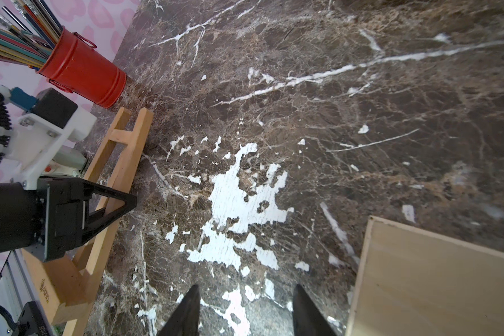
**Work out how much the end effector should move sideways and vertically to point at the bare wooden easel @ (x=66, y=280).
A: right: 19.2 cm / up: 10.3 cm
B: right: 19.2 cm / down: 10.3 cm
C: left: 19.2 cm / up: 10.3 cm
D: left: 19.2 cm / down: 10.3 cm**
D

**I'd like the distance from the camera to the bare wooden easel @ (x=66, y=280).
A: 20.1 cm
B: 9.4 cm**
A

